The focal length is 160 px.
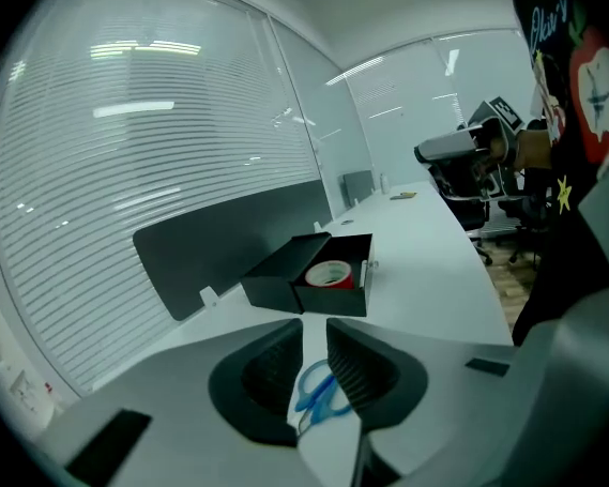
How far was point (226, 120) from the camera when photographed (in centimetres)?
44.6

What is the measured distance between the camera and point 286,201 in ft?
1.993

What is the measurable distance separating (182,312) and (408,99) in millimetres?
2338

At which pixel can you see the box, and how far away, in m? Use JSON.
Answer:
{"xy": [311, 276], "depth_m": 0.316}

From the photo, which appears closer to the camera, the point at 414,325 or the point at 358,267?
the point at 414,325

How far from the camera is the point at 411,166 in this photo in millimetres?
1458

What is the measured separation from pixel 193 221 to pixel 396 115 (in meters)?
2.072

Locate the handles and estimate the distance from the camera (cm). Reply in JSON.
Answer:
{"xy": [321, 385], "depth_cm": 14.9}

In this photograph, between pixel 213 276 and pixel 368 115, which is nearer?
pixel 213 276

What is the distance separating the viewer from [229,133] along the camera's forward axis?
0.461m

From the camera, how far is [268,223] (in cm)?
53.8

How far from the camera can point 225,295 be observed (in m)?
0.417

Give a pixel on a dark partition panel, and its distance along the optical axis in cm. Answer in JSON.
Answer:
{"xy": [228, 232], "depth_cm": 43.1}

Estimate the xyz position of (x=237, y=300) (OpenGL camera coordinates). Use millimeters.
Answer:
(-174, -147, -393)

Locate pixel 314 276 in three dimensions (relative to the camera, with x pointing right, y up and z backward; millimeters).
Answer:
(19, -67, -320)

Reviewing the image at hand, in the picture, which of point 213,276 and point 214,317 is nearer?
point 214,317

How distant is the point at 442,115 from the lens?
3.388ft

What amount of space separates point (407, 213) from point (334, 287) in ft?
1.930

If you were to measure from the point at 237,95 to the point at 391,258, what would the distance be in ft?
2.564

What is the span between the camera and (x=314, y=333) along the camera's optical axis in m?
0.236
